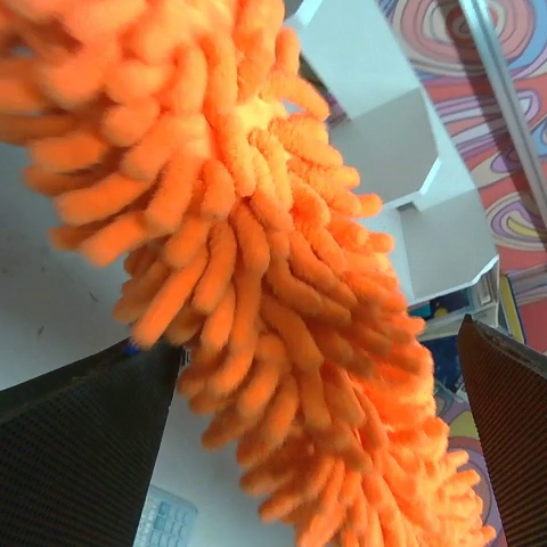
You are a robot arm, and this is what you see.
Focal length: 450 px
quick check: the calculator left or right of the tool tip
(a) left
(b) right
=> a
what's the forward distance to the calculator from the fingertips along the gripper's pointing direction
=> 1.4 centimeters
